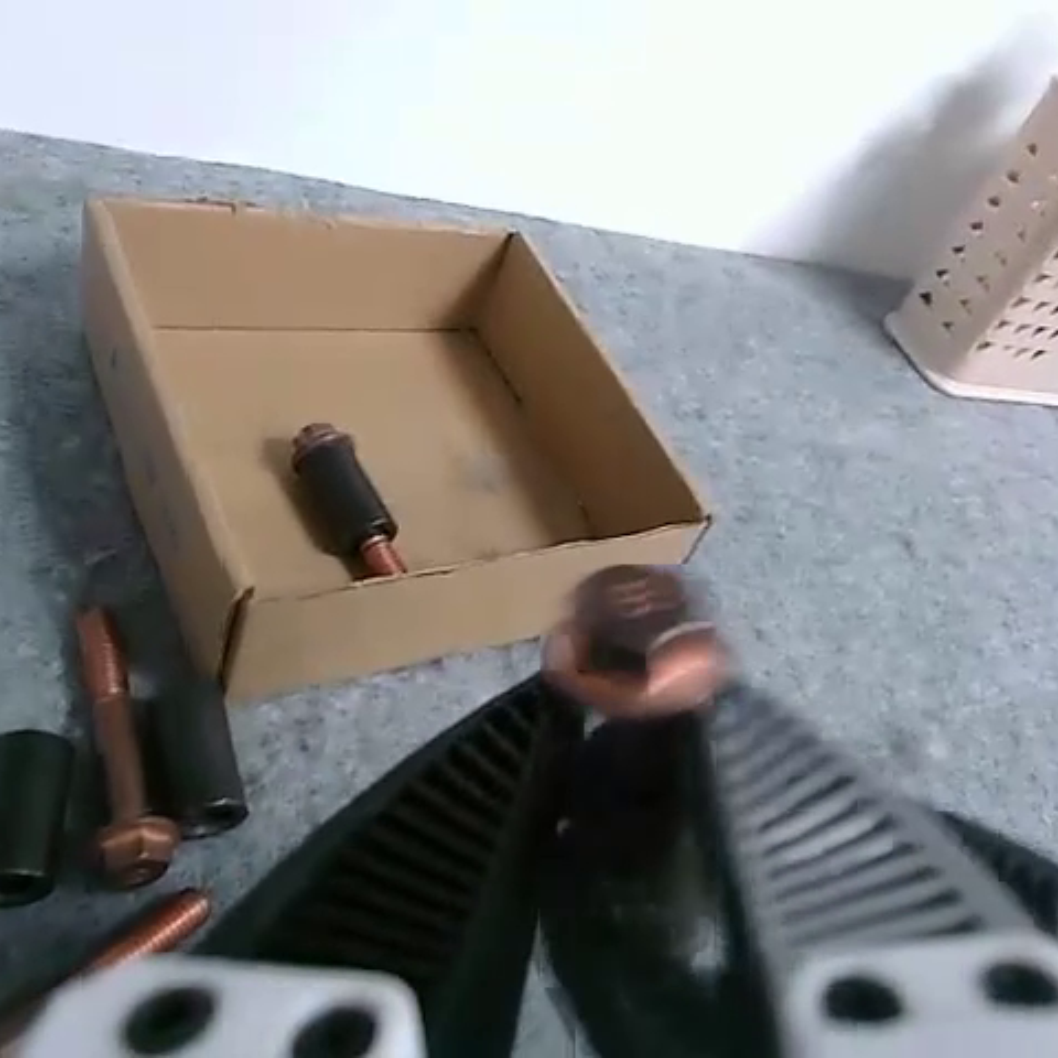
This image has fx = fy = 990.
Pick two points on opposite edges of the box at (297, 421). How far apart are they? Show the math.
Actual size ≈ 15.4 cm
Endpoints: (123, 461), (603, 352)
Size in pixels = sqrt((603 - 123)^2 + (461 - 352)^2) = 492 px
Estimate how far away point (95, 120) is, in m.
0.42
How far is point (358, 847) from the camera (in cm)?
9.5
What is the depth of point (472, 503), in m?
0.34
